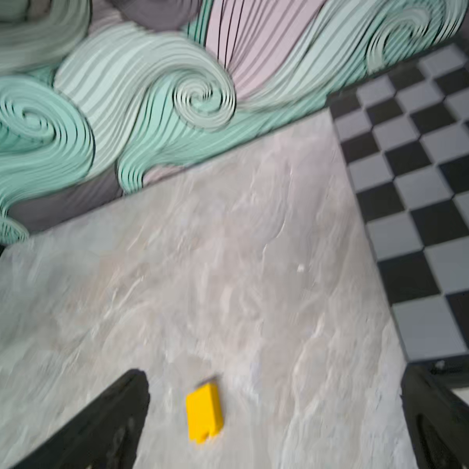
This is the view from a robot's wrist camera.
**Question:** distance from camera to the yellow lego brick near x=203, y=403 (mm)?
**Answer:** About 275 mm.

**Question:** open gripper how much for the yellow lego brick near x=203, y=403 (mm)?
**Answer:** About 37 mm.

